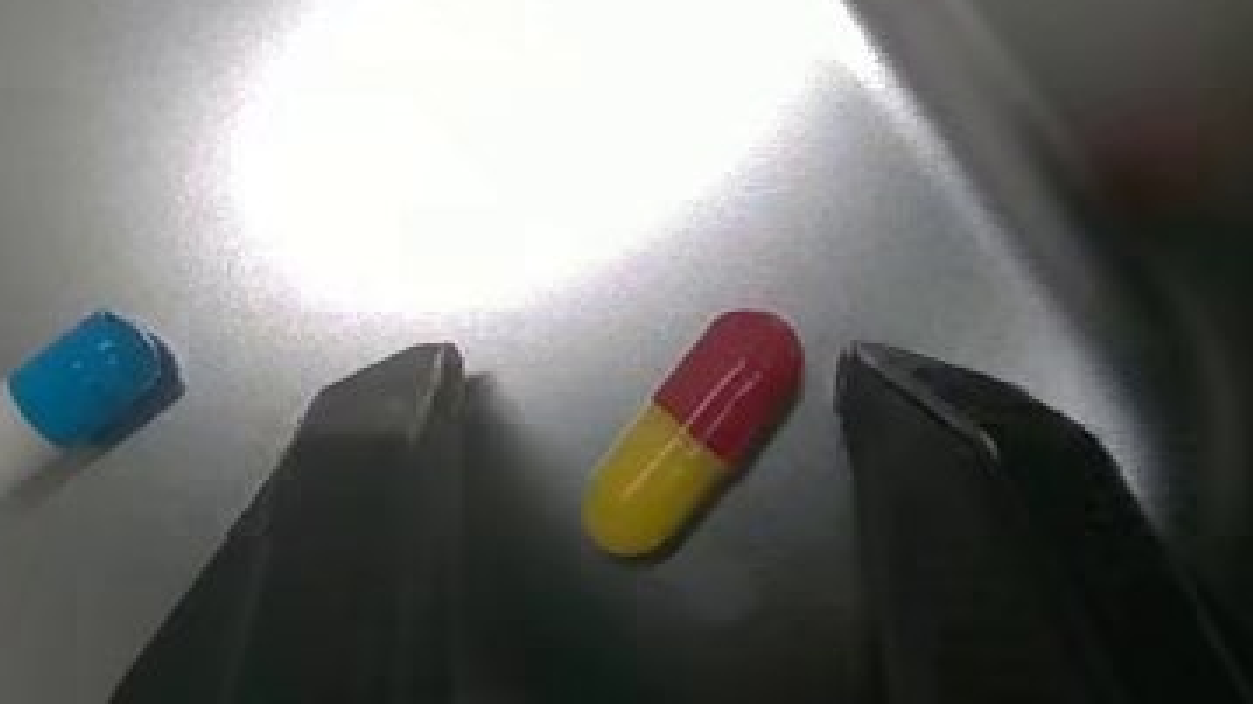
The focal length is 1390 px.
**Question:** What size is the red-yellow capsule at (729, 387) along its longest edge (cm)? Number only.
**Answer:** 2.2

**Question:** depth from camera for the red-yellow capsule at (729, 387)
(Unit: cm) Number only.
**Answer:** 10.2

